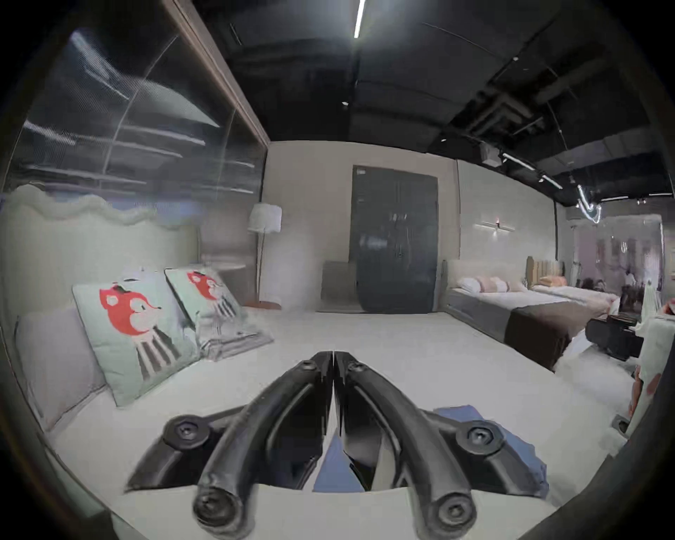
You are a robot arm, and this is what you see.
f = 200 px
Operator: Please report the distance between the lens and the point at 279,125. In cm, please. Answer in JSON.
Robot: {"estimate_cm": 275.5}
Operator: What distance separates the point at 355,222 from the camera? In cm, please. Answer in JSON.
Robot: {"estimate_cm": 289.9}
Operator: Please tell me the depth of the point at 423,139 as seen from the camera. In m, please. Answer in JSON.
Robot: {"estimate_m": 2.464}
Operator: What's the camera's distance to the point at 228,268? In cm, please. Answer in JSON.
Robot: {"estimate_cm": 197.9}
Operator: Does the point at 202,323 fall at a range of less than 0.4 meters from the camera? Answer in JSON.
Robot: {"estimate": false}
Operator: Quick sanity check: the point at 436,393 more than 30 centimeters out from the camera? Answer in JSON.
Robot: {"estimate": true}
